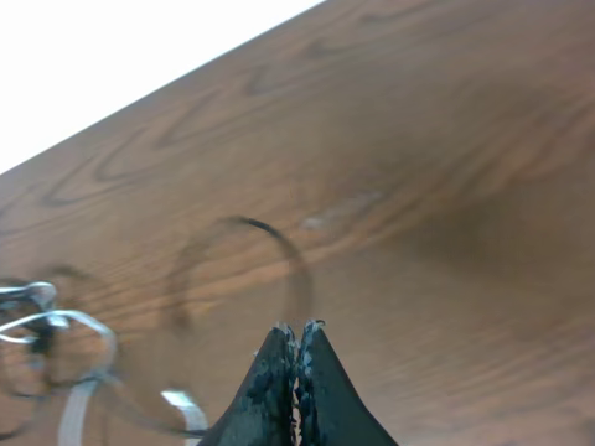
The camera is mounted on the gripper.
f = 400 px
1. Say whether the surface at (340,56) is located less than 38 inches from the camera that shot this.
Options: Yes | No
Yes
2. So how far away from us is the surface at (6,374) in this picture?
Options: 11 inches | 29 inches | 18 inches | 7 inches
18 inches
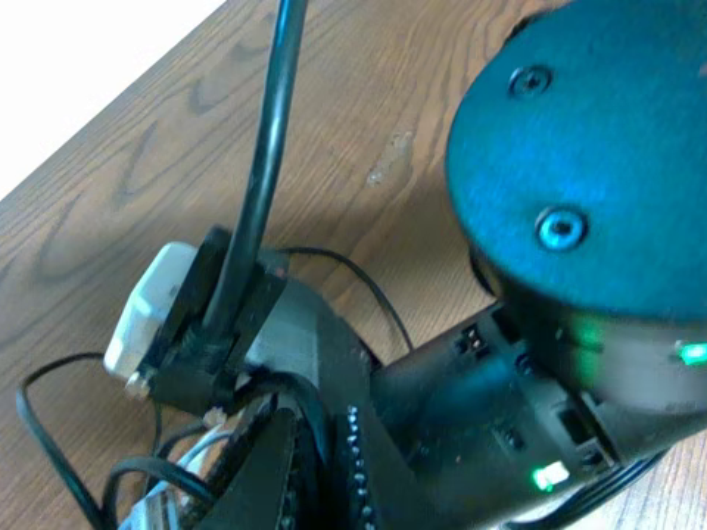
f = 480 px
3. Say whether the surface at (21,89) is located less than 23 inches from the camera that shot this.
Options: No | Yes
Yes
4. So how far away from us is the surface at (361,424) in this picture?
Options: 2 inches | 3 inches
3 inches
